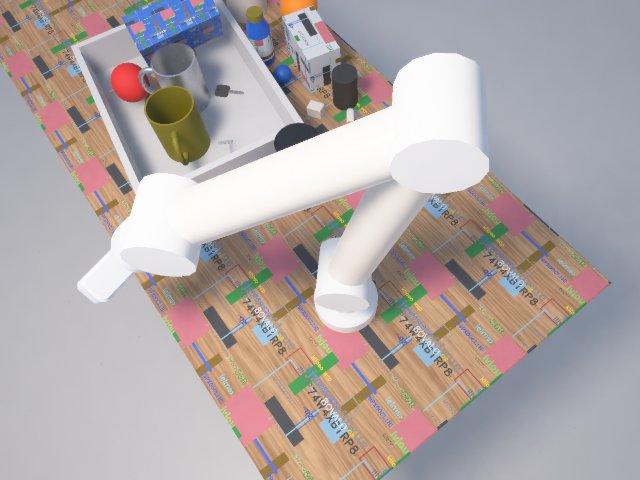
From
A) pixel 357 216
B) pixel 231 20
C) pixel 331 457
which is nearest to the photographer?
pixel 357 216

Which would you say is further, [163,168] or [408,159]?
[163,168]

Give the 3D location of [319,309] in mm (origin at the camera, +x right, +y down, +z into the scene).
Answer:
(-1, 104, 786)

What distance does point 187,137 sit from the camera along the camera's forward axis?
0.900 metres

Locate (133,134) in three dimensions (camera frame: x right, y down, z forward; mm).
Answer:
(-353, -200, 994)

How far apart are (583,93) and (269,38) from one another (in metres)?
1.207

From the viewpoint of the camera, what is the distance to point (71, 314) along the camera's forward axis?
1.509 meters

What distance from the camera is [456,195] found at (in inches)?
35.17

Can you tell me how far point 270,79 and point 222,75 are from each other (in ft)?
0.512

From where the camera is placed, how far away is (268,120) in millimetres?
987

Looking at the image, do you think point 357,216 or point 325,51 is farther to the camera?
point 325,51

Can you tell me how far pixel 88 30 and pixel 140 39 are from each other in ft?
0.998

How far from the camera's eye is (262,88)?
101.3 cm

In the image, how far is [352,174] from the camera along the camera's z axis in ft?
1.381

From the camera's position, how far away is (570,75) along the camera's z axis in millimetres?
1759

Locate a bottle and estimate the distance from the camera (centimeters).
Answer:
(260, 34), 97.6 centimeters

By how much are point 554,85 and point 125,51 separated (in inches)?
53.71

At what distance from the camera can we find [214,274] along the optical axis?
2.823 feet
